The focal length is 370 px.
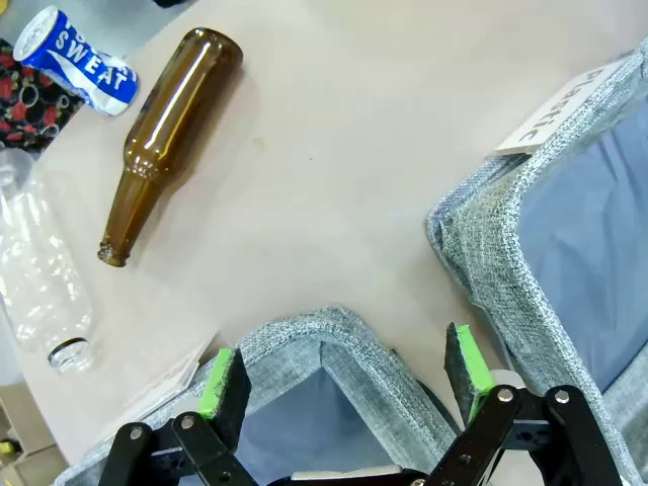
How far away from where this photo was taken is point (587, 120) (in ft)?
0.439

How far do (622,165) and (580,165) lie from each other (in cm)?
4.4

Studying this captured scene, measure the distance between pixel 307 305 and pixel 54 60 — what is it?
27.6cm

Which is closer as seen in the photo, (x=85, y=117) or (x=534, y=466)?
(x=534, y=466)

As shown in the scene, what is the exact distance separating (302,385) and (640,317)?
0.264 meters

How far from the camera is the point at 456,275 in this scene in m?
0.226

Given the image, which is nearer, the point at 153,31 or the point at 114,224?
the point at 114,224

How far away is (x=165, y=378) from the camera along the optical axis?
25.8cm

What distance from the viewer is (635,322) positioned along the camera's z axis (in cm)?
20.3

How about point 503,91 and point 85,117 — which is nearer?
point 503,91

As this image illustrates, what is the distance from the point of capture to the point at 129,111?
296mm

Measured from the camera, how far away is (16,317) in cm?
30.2

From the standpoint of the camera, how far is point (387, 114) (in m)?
0.257

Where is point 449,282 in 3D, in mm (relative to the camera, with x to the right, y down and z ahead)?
(83, 23, 238)

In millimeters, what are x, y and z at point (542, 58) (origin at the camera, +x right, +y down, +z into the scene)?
(181, -160, 240)

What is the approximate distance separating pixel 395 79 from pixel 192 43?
0.513ft

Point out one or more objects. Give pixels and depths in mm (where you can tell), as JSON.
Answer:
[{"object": "Bottle basket", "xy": [334, 324]}, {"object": "brown bottle", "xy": [167, 133], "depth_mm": 236}, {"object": "Plastic basket", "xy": [486, 244], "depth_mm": 146}, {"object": "dented blue-and-white can", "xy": [82, 61], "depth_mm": 225}]

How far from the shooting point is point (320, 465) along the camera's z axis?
0.236 m
